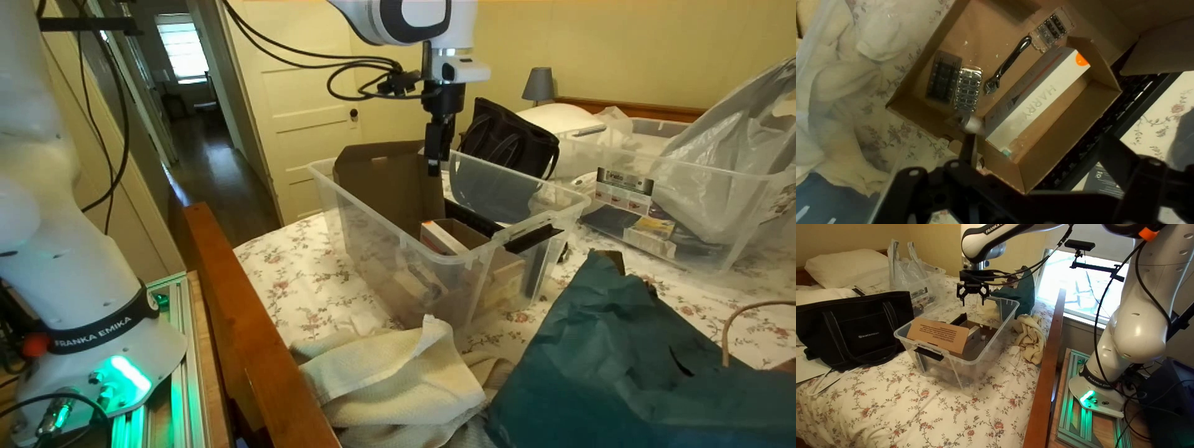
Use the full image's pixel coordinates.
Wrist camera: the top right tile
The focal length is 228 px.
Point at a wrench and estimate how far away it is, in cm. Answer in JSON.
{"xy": [1010, 61], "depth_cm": 42.4}
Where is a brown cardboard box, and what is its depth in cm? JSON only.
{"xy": [1054, 146], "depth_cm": 43.4}
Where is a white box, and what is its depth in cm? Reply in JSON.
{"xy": [1033, 105], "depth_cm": 34.7}
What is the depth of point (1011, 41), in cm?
42.1
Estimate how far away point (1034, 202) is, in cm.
8.2
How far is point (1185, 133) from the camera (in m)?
0.492
